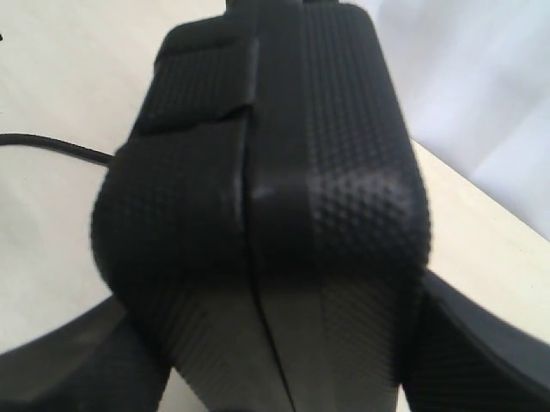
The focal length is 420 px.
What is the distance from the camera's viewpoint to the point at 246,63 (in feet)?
0.270

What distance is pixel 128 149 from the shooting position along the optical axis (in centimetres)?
7.1

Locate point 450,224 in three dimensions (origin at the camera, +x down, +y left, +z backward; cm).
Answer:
(3.2, -16.8, -40.6)

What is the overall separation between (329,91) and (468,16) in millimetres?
412

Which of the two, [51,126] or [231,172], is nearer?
[231,172]

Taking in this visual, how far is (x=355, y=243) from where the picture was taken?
6.1 centimetres

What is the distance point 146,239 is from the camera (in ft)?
0.205

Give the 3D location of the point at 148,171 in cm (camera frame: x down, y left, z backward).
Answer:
(-0.3, 2.0, -6.6)

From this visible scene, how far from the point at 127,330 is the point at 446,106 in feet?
1.522

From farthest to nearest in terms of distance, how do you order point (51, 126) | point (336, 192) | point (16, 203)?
point (51, 126) → point (16, 203) → point (336, 192)

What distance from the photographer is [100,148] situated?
330mm

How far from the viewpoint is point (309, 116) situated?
0.230 ft

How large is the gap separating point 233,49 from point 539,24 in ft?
1.306

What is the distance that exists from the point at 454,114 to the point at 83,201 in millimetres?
385

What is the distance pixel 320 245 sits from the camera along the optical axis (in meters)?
0.062

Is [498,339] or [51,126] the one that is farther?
[51,126]

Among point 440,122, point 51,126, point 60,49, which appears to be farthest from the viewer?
point 440,122

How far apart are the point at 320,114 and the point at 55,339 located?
2.35 inches

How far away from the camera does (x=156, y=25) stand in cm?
48.1

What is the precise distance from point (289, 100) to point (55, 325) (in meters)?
0.220

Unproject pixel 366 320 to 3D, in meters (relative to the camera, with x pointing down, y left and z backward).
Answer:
(0.023, -0.016, -0.074)

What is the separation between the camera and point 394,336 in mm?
80

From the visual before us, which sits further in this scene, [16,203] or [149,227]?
[16,203]
